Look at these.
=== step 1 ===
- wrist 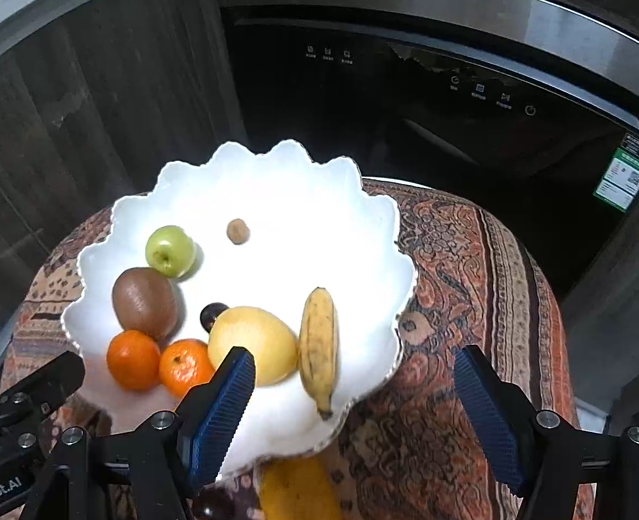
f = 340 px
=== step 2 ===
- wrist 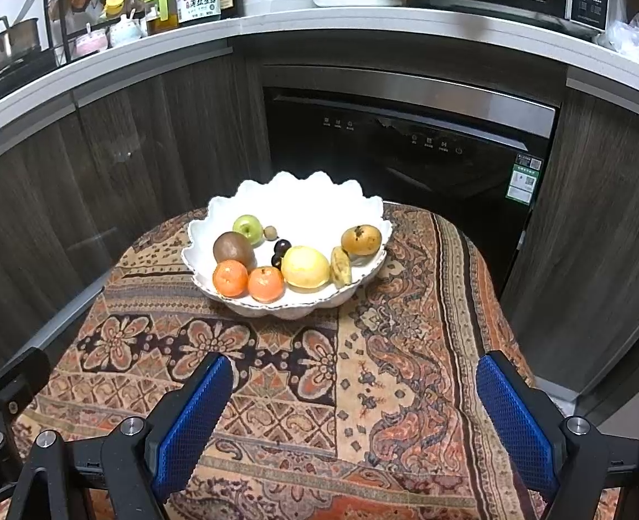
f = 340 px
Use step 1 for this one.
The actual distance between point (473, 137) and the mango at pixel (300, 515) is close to thirty-eight centimetres.
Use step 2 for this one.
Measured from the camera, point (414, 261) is forty-seven centimetres away.
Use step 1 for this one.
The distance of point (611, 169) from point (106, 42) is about sixty-two centimetres.
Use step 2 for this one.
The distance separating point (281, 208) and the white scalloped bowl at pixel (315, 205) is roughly six centimetres.
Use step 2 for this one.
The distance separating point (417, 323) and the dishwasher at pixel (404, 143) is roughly thirty-four centimetres.
